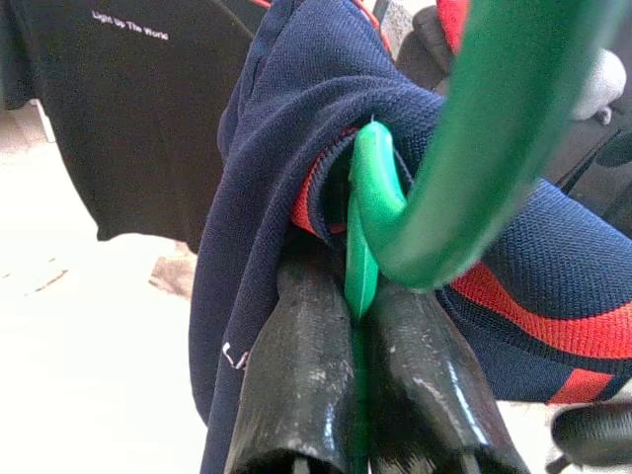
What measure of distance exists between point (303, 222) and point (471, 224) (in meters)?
0.033

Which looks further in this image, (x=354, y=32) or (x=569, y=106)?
(x=354, y=32)

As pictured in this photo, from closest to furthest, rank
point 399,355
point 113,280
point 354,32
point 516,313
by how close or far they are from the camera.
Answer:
point 399,355
point 516,313
point 354,32
point 113,280

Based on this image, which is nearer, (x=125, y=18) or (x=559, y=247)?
(x=559, y=247)

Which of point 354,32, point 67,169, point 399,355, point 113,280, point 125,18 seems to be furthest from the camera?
point 113,280

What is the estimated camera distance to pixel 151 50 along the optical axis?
54.4 centimetres

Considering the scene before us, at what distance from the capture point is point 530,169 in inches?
2.81

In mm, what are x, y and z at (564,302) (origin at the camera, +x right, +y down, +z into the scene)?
(50, 12, 79)

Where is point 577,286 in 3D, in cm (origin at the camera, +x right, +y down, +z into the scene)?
(5.2, 0.9, 7.8)

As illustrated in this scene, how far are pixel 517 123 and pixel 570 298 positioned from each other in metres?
0.037

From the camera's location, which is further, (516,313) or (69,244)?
(69,244)

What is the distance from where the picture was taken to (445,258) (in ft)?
0.240

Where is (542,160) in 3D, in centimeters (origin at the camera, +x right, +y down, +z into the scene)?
(4.2, -1.5, 7.2)

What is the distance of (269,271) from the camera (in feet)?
0.296

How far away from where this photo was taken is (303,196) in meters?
0.081

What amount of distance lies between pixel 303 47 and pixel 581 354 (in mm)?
109

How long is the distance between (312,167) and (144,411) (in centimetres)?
86.0

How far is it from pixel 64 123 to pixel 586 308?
0.782 m

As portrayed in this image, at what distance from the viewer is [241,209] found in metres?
0.110

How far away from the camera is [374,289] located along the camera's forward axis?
0.071 meters

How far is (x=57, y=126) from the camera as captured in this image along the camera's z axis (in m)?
0.664

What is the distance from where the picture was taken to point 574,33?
0.200ft
